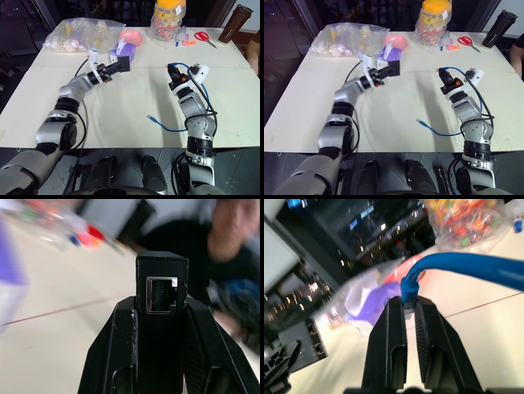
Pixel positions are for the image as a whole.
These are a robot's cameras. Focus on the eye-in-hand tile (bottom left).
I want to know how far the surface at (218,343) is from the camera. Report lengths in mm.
65 millimeters
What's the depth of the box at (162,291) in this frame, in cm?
8.1 centimeters
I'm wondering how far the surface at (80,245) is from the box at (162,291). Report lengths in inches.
17.2 inches
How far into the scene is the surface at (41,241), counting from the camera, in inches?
14.9 inches
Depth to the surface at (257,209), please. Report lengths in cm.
72.5 centimeters
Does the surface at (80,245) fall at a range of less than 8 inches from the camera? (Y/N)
N
